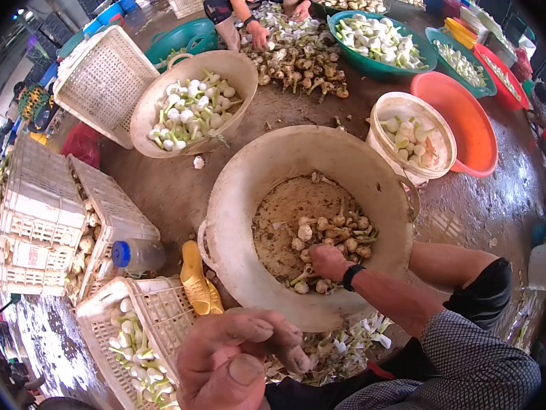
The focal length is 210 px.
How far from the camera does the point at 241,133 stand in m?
0.768

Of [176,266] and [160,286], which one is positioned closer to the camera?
[160,286]

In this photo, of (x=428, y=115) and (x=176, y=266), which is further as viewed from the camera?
(x=176, y=266)

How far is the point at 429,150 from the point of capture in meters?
0.534

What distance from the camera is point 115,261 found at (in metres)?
0.448

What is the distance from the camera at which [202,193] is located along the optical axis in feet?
2.374

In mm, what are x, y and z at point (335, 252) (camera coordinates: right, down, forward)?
(155, 115, 491)

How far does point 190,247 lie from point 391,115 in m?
0.788

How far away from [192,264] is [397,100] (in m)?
0.825

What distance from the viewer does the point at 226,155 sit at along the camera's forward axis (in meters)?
0.755

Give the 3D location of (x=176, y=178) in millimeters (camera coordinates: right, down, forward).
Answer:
(-374, -103, 747)

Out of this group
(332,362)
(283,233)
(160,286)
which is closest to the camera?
(332,362)

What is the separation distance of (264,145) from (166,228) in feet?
1.561

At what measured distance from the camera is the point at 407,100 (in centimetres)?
47.9

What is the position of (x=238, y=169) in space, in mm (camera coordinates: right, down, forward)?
(-95, -98, 572)

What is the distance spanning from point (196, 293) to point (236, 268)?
0.166 metres

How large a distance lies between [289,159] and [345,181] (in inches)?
7.53

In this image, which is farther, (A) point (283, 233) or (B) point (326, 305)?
(A) point (283, 233)

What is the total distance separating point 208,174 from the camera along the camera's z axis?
73.8 centimetres

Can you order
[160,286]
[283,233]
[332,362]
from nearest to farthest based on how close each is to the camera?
[332,362], [160,286], [283,233]

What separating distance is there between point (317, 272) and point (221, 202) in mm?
306

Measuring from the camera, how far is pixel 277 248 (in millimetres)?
642

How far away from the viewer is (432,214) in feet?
2.020
